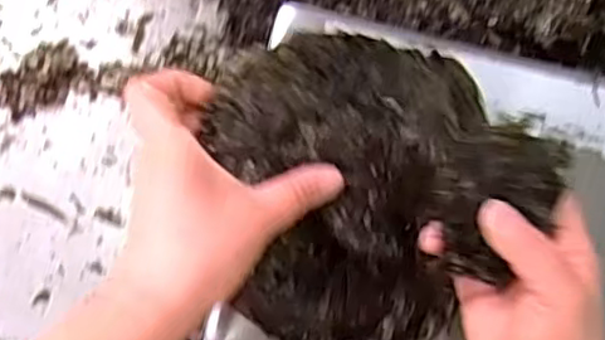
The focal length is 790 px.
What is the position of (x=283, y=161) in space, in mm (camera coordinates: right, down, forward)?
(-10, -4, 441)

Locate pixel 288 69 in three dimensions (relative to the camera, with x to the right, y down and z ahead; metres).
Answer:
(-0.007, -0.056, 0.445)

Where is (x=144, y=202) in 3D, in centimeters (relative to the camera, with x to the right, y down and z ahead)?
(-8.1, 1.6, 40.7)

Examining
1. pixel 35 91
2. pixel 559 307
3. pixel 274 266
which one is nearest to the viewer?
pixel 559 307

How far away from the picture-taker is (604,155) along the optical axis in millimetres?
521

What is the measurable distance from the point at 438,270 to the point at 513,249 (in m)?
0.052

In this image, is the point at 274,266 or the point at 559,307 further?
the point at 274,266

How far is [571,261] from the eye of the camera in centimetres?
41.4

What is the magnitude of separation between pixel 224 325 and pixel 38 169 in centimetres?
28.0

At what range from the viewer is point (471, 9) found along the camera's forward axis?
72.2 centimetres

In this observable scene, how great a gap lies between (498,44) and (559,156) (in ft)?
1.102

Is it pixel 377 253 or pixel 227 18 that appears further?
pixel 227 18

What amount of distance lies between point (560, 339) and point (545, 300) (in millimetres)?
21

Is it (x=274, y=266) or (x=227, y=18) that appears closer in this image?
(x=274, y=266)

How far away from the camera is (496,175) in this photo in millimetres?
398

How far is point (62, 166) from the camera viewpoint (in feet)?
2.270

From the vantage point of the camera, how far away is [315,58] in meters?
0.451

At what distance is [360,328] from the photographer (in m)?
0.456

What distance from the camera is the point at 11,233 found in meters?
0.681

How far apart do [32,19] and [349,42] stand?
0.365 meters

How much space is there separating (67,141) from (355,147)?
1.116ft

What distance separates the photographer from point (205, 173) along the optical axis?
0.408m

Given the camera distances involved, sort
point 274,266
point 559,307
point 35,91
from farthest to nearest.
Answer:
point 35,91 > point 274,266 > point 559,307
